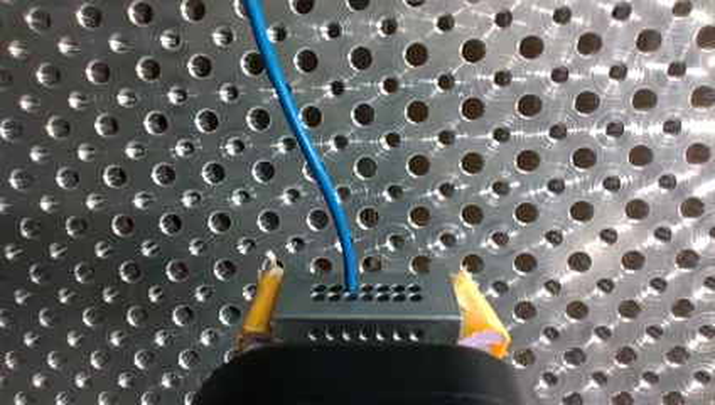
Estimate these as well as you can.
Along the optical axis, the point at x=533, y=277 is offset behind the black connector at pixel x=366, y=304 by 86 mm.
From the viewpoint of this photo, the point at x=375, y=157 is 193 mm away.
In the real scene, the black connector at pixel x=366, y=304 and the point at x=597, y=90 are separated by 126 mm, point to point.
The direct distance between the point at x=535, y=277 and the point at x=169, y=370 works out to 159 mm.
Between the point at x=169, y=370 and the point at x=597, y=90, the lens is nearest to the point at x=597, y=90.
